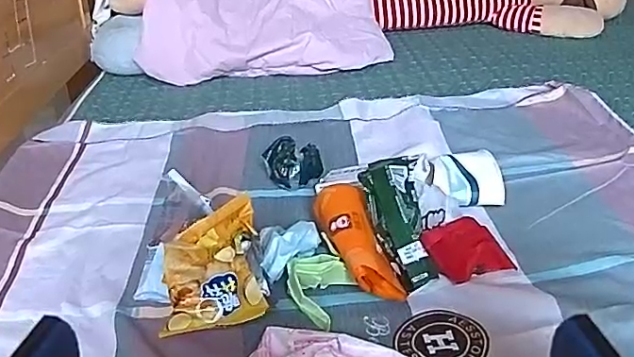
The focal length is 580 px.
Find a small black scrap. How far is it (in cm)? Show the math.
Position in the image: (291, 159)
Edge pixels: (265, 167), (321, 156)
Apparent size = √((321 − 265)² + (167 − 156)²) = 57 px
Physical size ≈ 7.2 cm
Distance = focal length × physical size ÷ apparent size = 580 × 7.2 ÷ 57 = 73.3 cm
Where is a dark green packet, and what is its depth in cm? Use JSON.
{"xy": [392, 221], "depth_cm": 52.3}
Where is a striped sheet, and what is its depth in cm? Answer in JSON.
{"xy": [617, 269], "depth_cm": 52.9}
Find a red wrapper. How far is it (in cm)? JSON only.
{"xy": [463, 247], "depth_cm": 53.6}
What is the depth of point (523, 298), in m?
0.507
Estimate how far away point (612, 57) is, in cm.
109.5
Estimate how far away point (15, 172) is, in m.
0.779
